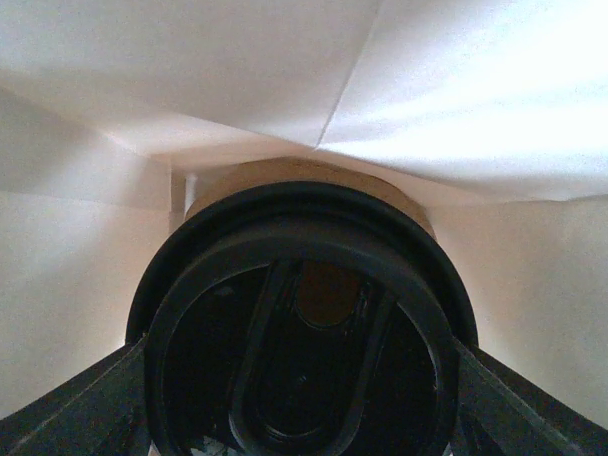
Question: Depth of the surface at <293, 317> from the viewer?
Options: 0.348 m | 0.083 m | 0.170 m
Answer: 0.083 m

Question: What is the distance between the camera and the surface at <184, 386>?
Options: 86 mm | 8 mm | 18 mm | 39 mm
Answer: 86 mm

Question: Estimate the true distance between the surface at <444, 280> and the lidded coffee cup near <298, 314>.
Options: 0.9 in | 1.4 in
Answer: 1.4 in

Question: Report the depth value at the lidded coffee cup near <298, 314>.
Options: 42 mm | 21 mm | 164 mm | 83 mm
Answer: 83 mm

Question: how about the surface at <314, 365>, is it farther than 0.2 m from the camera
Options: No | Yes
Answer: No

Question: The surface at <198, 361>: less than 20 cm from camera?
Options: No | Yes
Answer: Yes

